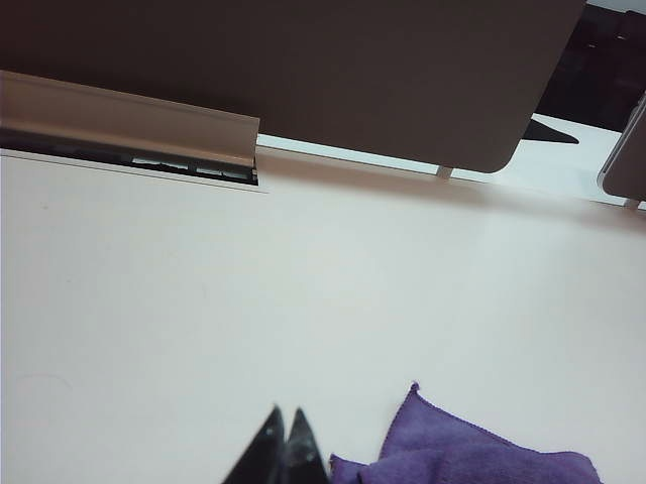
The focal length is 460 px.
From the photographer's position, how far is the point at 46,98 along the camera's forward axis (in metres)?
0.54

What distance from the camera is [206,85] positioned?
1.944 feet

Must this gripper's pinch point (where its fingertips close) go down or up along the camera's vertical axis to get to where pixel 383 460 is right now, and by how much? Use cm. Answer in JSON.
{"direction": "down", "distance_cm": 8.5}

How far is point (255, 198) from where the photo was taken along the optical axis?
1.743 feet

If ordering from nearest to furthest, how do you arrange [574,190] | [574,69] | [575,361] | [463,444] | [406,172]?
[463,444]
[575,361]
[406,172]
[574,190]
[574,69]

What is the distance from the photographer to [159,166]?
0.54 metres

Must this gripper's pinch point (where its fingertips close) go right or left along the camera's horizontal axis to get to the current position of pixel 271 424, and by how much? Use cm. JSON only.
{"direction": "left", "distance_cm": 2.8}

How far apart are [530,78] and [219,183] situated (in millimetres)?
479

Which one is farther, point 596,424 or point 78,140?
point 78,140

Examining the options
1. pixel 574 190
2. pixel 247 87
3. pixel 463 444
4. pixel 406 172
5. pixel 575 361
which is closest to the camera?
pixel 463 444

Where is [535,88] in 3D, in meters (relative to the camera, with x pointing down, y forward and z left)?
(-0.232, 0.689, -0.305)

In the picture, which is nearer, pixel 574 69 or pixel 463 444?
pixel 463 444

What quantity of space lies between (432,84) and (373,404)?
0.49 meters

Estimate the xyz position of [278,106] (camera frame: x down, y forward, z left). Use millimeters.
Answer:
(-187, 627, 73)

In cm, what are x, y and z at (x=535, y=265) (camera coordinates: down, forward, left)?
(2.7, 56.3, -24.9)

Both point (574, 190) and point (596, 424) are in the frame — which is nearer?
point (596, 424)

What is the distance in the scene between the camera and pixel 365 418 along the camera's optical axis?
30.2 cm

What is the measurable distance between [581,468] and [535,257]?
1.123 ft

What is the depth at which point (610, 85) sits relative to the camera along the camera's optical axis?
2.35m

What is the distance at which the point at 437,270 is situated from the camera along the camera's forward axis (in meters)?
0.49

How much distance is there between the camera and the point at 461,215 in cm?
64.0

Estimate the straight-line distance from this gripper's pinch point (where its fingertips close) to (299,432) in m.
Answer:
0.20

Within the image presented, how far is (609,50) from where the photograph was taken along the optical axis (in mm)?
2250

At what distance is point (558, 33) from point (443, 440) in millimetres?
604

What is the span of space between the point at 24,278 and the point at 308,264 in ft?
0.74

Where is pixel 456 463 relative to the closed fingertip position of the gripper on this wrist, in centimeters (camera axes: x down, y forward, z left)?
(8.8, 16.9, -8.1)

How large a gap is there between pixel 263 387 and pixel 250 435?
1.43 inches
